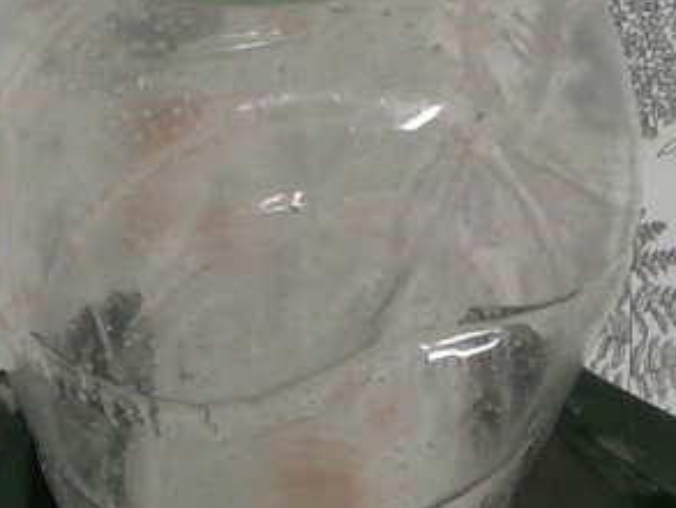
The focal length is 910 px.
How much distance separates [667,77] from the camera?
12.61 inches

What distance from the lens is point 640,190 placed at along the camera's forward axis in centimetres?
32.1

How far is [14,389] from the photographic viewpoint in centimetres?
10.3

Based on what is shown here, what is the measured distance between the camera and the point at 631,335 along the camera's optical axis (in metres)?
0.319

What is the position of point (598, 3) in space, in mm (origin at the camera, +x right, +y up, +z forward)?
(95, 92, 330)

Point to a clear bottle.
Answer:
(296, 248)

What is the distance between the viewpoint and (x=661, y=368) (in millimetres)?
315

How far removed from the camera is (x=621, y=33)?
32.6 centimetres

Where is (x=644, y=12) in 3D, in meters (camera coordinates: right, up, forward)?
(0.110, 0.087, 0.324)

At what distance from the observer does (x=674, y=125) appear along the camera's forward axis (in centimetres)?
31.8

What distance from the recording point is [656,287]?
1.041 ft
